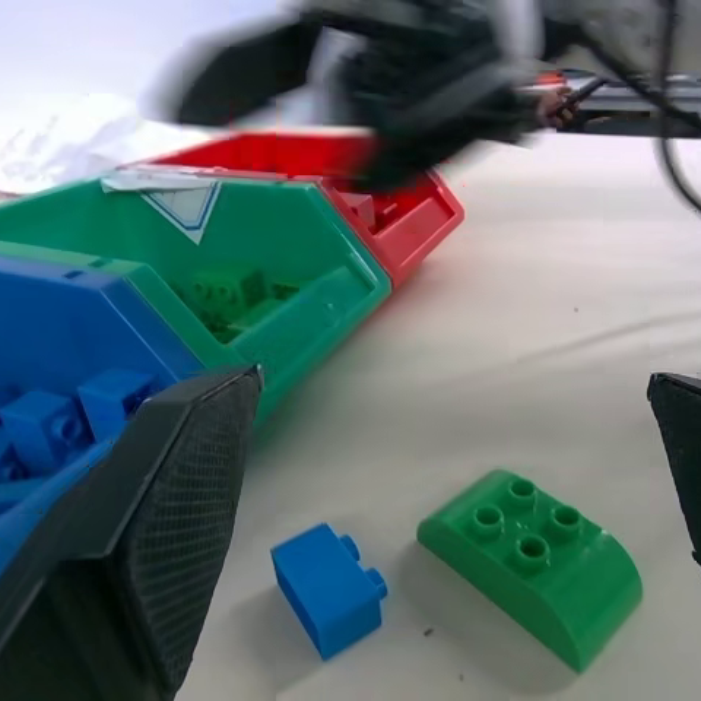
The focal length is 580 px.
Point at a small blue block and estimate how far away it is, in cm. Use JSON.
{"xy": [333, 595], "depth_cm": 15.2}
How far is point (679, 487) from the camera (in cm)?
9.3
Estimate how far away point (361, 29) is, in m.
0.201
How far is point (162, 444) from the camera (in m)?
0.067
